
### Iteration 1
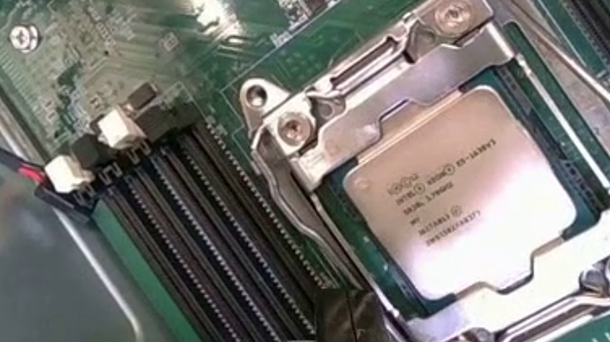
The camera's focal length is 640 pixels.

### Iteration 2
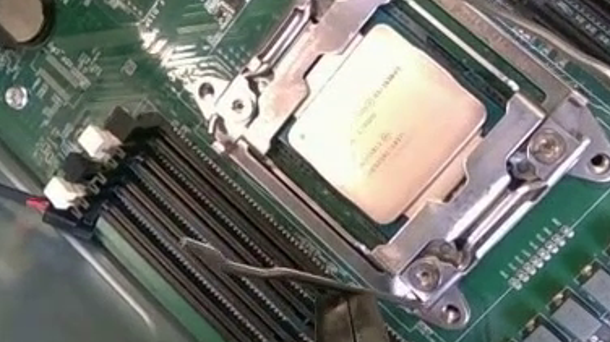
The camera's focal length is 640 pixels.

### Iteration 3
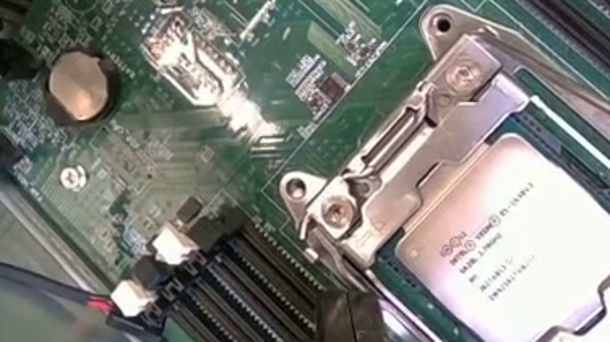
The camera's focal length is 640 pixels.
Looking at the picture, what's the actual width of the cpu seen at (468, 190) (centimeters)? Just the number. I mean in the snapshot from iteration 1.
4.3

